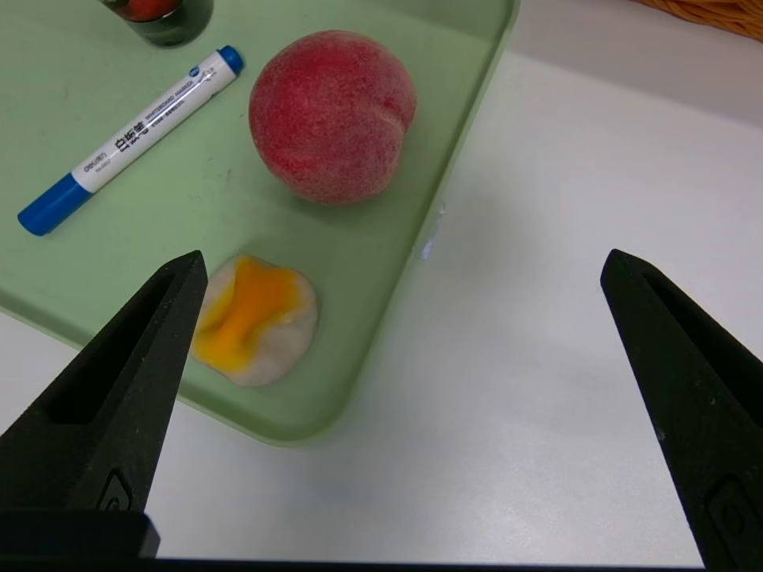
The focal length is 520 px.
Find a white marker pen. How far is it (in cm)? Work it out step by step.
Location: (211, 76)
Edge pixels: (25, 228), (238, 53)
Apparent size = √((238 − 25)² + (228 − 53)²) = 276 px
True size ≈ 14.5 cm
Distance = focal length × true size / apparent size = 520 × 14.5 / 276 = 27.3 cm
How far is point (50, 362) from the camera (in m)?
0.279
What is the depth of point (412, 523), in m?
0.244
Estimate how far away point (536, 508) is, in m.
0.238
